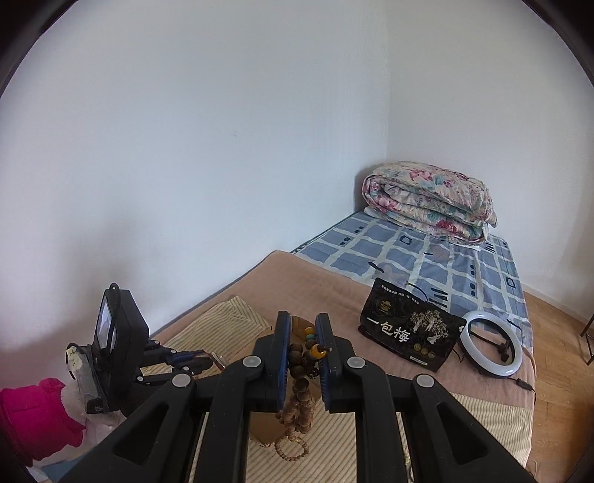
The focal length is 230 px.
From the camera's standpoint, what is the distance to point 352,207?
124.5 cm

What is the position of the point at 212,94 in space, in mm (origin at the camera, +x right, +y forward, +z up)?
(-201, 403, 382)

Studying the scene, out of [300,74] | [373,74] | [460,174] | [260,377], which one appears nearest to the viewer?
[260,377]

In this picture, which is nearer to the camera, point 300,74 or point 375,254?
point 300,74

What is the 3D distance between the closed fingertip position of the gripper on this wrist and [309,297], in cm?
52.0

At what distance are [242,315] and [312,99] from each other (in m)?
0.746

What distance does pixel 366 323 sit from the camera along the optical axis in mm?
513

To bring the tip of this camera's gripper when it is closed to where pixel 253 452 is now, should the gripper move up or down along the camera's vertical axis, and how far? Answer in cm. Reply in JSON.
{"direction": "down", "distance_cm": 30.2}

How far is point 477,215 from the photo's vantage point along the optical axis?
0.820 metres

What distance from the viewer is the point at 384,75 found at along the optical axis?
3.368ft

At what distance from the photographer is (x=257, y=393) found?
0.064m

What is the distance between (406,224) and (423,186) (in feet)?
0.756

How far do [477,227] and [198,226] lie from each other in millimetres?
1184

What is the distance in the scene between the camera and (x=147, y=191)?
0.388 metres

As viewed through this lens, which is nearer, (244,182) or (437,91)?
(244,182)

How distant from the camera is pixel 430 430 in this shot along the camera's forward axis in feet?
0.131

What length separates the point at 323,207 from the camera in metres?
0.992

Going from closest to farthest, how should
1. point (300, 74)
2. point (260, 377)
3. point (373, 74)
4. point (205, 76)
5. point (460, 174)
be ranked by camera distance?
point (260, 377), point (205, 76), point (300, 74), point (373, 74), point (460, 174)

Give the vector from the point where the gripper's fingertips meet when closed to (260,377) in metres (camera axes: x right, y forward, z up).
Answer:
(-0.014, -0.058, -0.005)

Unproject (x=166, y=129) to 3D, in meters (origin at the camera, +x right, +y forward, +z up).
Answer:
(-0.276, 0.363, 0.270)

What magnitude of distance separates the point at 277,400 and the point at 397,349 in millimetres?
496

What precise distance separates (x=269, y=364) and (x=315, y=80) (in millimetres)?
879

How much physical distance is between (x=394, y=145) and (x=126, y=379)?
1709 millimetres

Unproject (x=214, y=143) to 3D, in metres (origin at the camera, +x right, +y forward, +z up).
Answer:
(-0.203, 0.474, 0.276)

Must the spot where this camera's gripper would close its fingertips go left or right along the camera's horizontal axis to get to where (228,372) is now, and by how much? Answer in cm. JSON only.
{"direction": "left", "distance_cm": 2.5}

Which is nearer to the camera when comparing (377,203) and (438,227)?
(438,227)

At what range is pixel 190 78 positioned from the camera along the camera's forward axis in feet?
1.112
